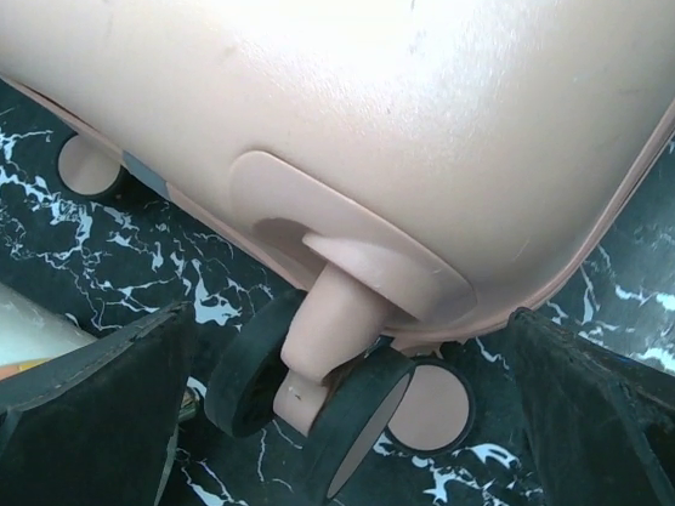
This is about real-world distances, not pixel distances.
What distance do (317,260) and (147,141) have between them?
0.07 m

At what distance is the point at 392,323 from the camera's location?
0.15 m

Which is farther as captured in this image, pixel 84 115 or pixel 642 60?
pixel 84 115

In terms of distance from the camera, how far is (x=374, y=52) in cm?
13.2

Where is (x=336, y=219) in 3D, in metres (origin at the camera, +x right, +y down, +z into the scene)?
(0.000, -0.009, 0.136)

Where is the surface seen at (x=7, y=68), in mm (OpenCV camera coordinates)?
(-134, -75, 216)

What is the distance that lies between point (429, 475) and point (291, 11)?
283 mm

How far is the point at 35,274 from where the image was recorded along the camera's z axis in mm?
441

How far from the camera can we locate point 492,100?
12.7 centimetres

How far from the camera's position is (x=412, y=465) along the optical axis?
328 millimetres

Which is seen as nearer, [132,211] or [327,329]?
[327,329]

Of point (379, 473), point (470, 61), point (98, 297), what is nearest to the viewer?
point (470, 61)

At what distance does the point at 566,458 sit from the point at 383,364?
0.195ft

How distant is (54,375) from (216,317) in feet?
0.97

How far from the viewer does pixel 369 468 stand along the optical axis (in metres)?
0.34

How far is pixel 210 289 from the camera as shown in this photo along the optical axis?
39.3 cm

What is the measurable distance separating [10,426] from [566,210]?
0.13 m

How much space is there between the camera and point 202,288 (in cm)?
39.5

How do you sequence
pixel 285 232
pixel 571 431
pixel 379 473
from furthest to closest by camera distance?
1. pixel 379 473
2. pixel 285 232
3. pixel 571 431

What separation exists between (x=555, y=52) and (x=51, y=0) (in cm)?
16.1

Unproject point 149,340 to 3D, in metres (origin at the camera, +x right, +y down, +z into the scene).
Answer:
(-0.043, 0.020, 0.121)

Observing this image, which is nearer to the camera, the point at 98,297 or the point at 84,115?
the point at 84,115

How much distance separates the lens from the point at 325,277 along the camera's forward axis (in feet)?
0.48
